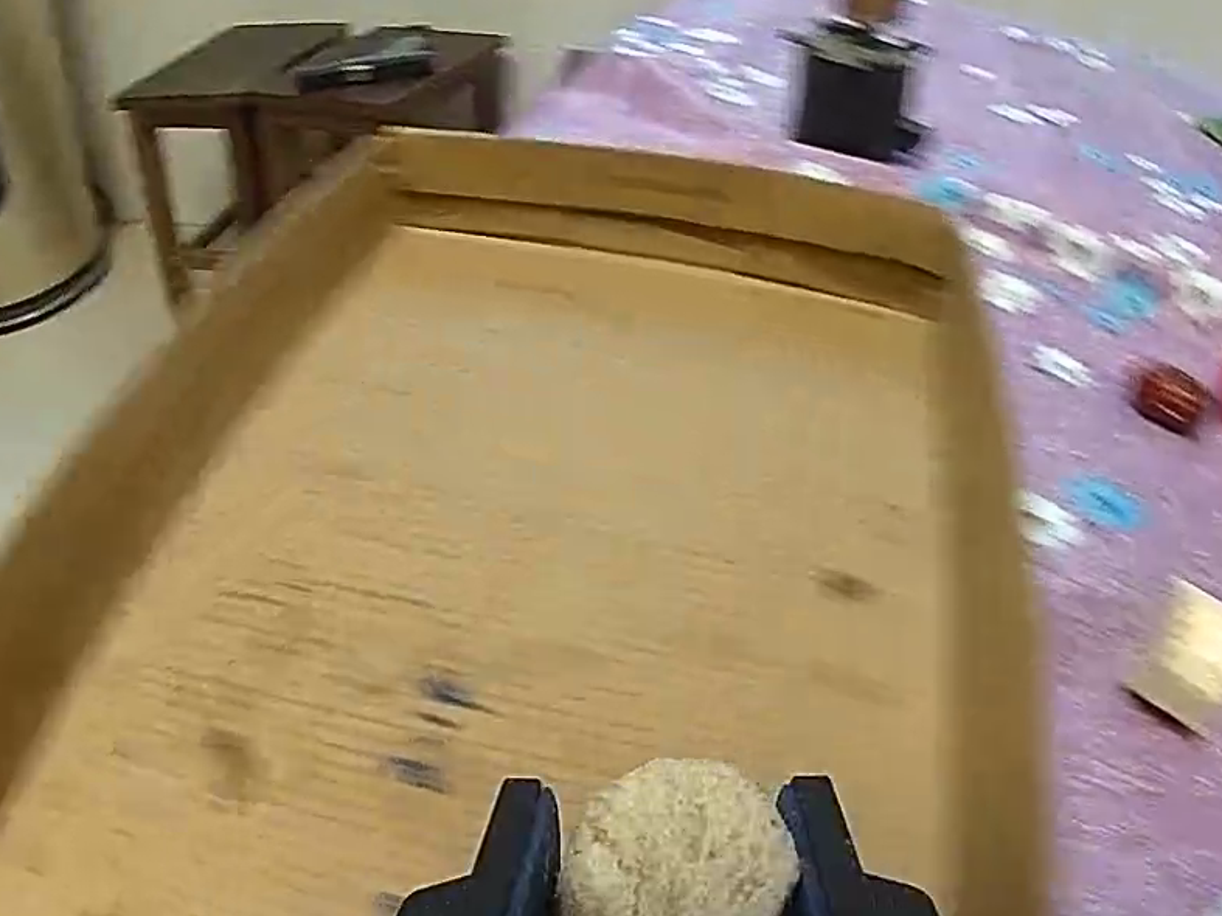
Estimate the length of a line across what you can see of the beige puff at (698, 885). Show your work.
Actual span ≈ 2.6 cm
Edges: (558, 885), (794, 885)
Span in the image = 794 − 558 = 236 px
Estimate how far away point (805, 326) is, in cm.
30.9
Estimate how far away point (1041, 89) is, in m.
0.560
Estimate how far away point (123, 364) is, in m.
1.482
